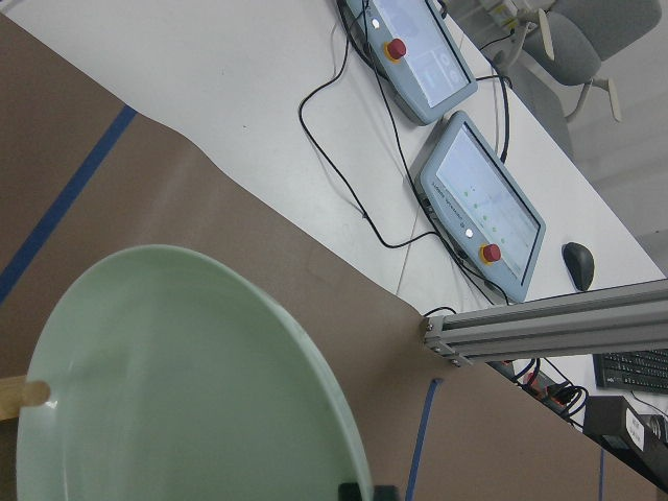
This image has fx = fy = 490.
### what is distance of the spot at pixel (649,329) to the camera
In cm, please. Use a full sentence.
The camera sees the spot at pixel (649,329) at a depth of 38.4 centimeters.

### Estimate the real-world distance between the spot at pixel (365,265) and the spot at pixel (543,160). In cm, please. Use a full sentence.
Measured point to point, the spot at pixel (365,265) and the spot at pixel (543,160) are 63.6 centimeters apart.

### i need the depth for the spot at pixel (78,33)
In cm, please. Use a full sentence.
Along the camera's viewing axis, the spot at pixel (78,33) is 48.1 centimeters out.

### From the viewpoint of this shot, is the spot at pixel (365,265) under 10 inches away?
No

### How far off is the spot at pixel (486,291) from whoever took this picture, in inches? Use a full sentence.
The camera is separated from the spot at pixel (486,291) by 32.2 inches.

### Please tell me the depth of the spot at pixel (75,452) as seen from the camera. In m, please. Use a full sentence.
The spot at pixel (75,452) sits 0.249 meters from the camera.

